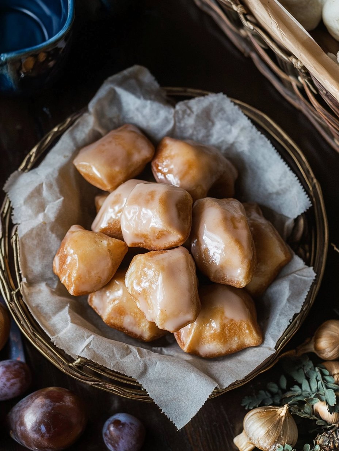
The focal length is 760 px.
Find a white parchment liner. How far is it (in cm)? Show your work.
Position in the image: (75, 204)
Opposite edges: (134, 66), (178, 426)
Size in pixels = √((178 − 134)² + (426 − 66)²) = 363 px
Real size ≈ 27.6 cm
Distance from the camera = focal length × real size / size in pixels = 760 × 27.6 / 363 = 57.8 cm
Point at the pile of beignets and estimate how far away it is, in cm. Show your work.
Position in the image: (172, 245)
Opposite edges: (87, 145), (253, 344)
Size in pixels = √((253 − 87)² + (344 − 145)²) = 259 px
Real size ≈ 18.6 cm
Distance from the camera = focal length × real size / size in pixels = 760 × 18.6 / 259 = 54.6 cm
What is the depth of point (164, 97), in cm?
61.7
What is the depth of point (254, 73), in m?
0.640
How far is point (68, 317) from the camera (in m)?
0.553
